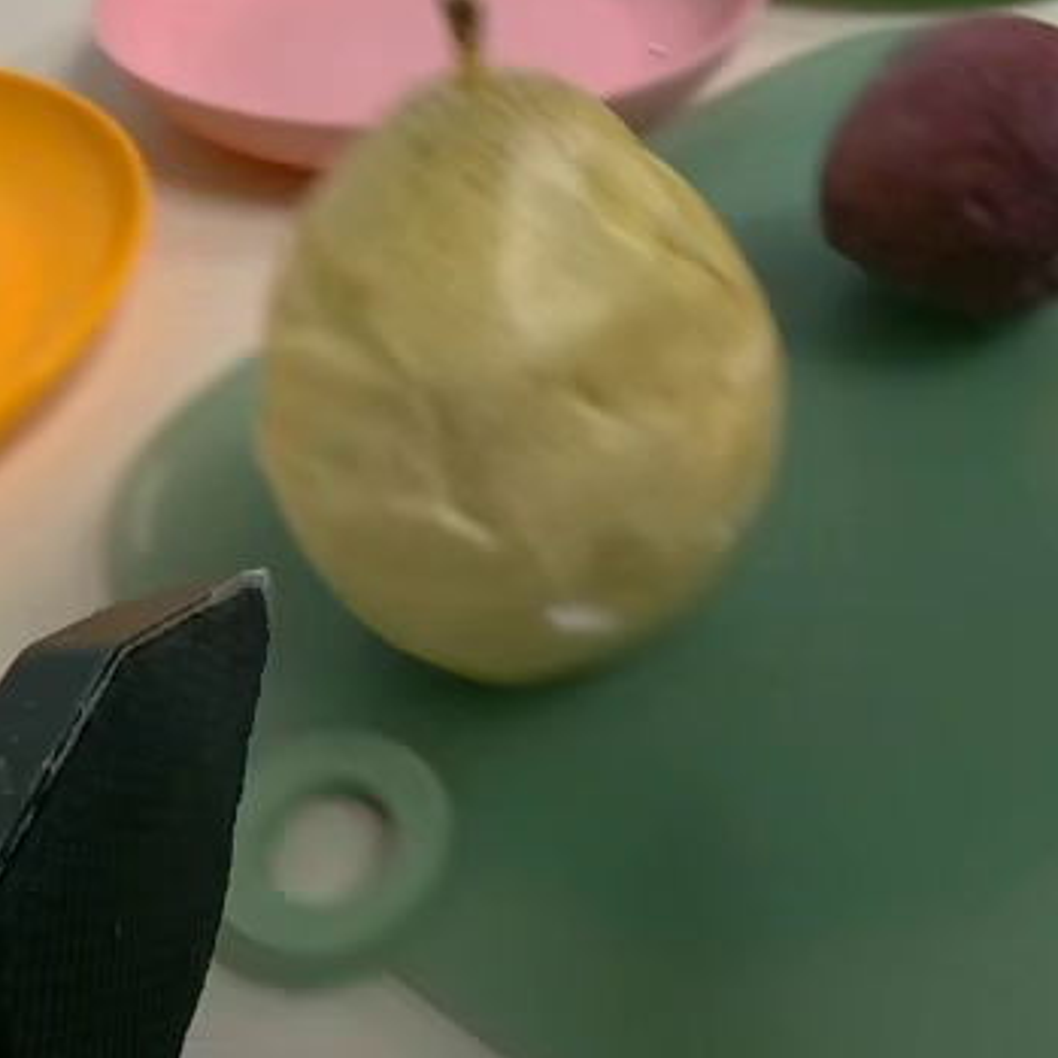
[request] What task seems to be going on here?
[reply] Probably picking up or placing fruit
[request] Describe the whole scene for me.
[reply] A yellowish-green fruit with a stem, which looks like a pear, is in the middle of the view, over a green board with a round hole near one edge. A dark purple, rounded item sits on the board at the upper right, and parts of a pink dish and an orange dish show on a pale surface behind and to the left. A dark, pointed gripper finger comes in from the lower left.
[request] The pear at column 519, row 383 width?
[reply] I'd put it at 74 millimetres.
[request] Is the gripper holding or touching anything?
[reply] The one visible gripper finger doesn't appear to be holding or touching anything.
